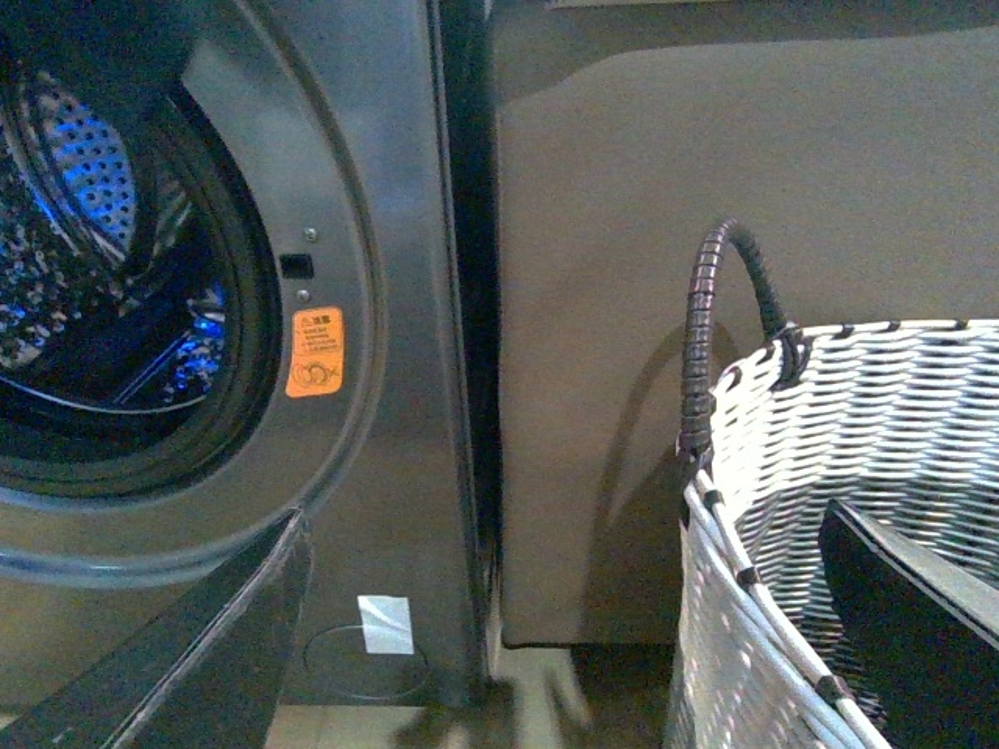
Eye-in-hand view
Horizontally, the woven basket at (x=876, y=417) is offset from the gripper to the right.
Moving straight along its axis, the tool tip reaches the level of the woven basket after 26.6 cm.
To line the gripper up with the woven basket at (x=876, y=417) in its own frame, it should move 23.9 cm right and 15.4 cm down.
